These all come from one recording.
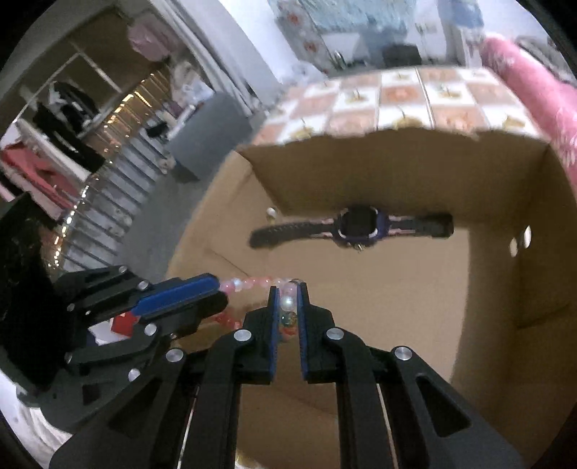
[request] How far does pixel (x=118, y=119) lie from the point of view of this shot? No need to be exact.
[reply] Pixel (x=118, y=119) sits about 5 feet away.
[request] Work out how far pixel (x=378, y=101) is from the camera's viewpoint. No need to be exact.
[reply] That's 1 foot.
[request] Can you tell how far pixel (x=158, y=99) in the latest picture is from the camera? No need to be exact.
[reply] I'd estimate 6 feet.
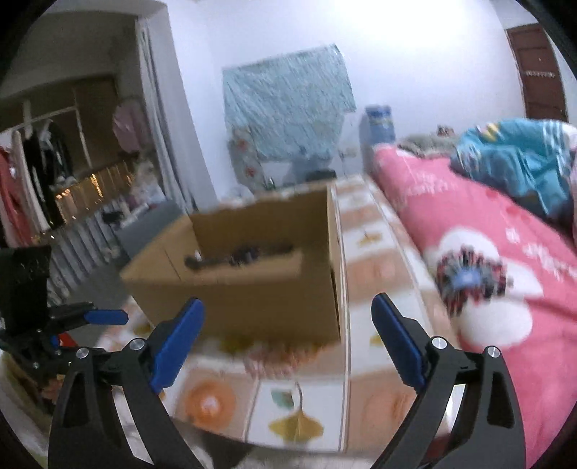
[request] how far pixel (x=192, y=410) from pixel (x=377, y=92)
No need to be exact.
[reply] Around 8 feet.
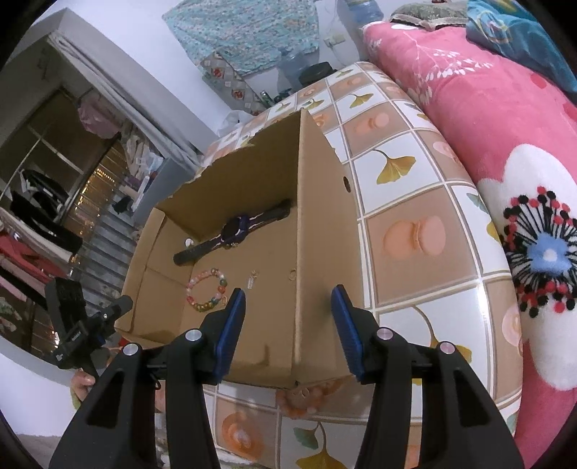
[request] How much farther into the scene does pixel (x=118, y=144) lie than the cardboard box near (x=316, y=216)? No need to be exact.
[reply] That's about 6 feet.
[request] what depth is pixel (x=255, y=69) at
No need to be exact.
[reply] It's about 5 feet away.
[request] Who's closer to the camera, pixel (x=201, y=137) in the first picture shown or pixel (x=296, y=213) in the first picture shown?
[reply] Pixel (x=296, y=213) in the first picture shown is nearer.
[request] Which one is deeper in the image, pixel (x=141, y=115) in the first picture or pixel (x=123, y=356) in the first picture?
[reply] Probably pixel (x=141, y=115) in the first picture.
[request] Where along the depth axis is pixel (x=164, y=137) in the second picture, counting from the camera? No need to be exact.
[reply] The depth is 5 feet.
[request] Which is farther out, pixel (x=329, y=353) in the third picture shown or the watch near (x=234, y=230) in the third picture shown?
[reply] The watch near (x=234, y=230) in the third picture shown is farther.
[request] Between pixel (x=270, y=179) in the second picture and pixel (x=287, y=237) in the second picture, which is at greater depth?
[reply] Pixel (x=270, y=179) in the second picture lies farther out.
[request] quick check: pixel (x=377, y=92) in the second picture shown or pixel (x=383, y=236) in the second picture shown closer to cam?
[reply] Pixel (x=383, y=236) in the second picture shown is closer.
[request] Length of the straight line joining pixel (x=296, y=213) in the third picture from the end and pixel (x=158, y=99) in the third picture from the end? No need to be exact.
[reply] Just about 9 feet.
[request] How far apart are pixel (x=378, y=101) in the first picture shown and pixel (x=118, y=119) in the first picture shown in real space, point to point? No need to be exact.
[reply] Somewhere around 8 feet.
